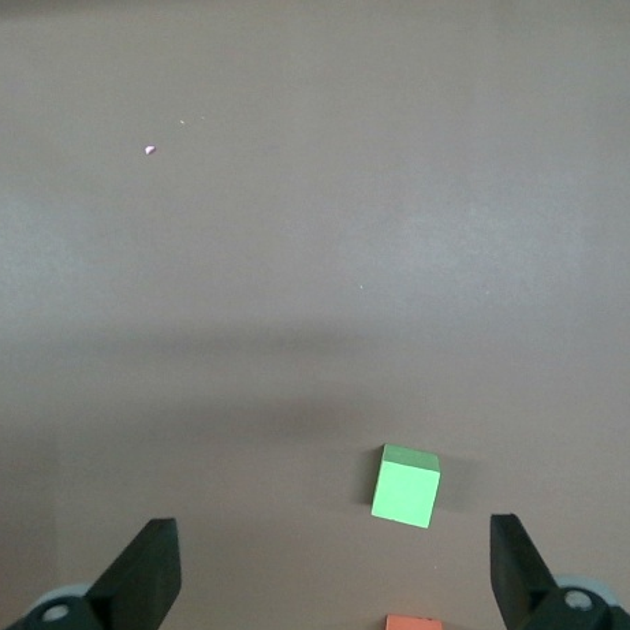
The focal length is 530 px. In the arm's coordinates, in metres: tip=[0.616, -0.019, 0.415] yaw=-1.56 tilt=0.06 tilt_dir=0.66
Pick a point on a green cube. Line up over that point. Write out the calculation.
Green cube: at (409, 481)
Where the gripper would land: (371, 358)
Gap right in the image ≈ 0.039 m
Gap up in the image ≈ -0.119 m
Image right, in the arm's axes = (cos(yaw), sin(yaw)) = (cos(-1.56), sin(-1.56)) = (0.011, -1.000)
Image up, in the arm's axes = (-sin(yaw), cos(yaw)) = (1.000, 0.011)
Move = gap right * image right + gap up * image up = 0.039 * (0.011, -1.000) + (-0.119) * (1.000, 0.011) = (-0.119, -0.040) m
Target = tip + move = (0.616, -0.019) + (-0.119, -0.040) = (0.497, -0.059) m
Distance to move = sqrt((-0.119)^2 + (-0.040)^2) = 0.126 m
Lined up before the move (within 0.02 m)? 0.126 >= 0.02, so no
